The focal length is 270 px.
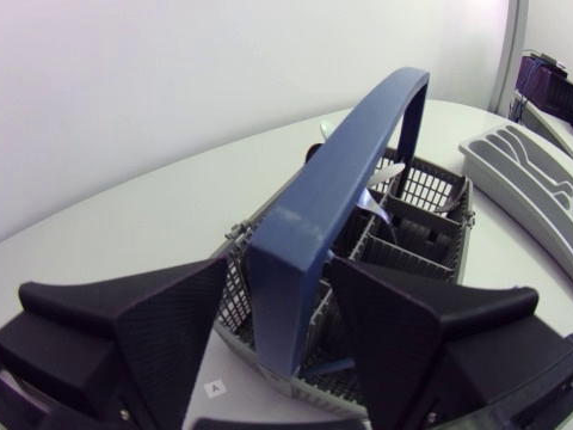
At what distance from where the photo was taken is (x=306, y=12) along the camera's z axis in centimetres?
40.7

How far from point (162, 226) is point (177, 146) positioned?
0.589 feet

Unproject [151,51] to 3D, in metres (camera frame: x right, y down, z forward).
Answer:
(-0.209, -0.248, 0.324)

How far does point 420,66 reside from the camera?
25.74 inches

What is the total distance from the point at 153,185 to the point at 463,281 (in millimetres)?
472

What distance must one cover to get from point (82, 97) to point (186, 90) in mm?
179

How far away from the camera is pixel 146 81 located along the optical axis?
350 millimetres

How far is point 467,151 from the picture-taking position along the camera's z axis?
36.2cm

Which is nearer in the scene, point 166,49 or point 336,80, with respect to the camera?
point 166,49

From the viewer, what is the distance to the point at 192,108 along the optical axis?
42.3cm

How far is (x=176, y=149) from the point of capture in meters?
0.455

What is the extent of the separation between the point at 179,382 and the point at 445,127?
0.673 meters

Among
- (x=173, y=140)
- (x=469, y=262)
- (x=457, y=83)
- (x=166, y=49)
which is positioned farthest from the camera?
(x=457, y=83)

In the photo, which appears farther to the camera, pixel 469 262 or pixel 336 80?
pixel 336 80

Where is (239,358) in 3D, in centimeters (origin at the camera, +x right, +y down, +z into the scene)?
(-4.3, 13.5, 22.5)

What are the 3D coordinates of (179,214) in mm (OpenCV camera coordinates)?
(-150, 1, 361)

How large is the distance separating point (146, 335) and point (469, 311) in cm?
7.1

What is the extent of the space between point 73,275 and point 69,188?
0.610 ft

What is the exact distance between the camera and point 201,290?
3.25 inches

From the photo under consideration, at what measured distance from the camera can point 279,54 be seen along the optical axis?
17.43 inches

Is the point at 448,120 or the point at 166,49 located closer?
the point at 166,49

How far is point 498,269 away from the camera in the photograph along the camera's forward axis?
27.2 centimetres

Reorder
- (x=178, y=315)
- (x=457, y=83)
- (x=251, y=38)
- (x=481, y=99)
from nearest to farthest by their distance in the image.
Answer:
(x=178, y=315) → (x=251, y=38) → (x=457, y=83) → (x=481, y=99)
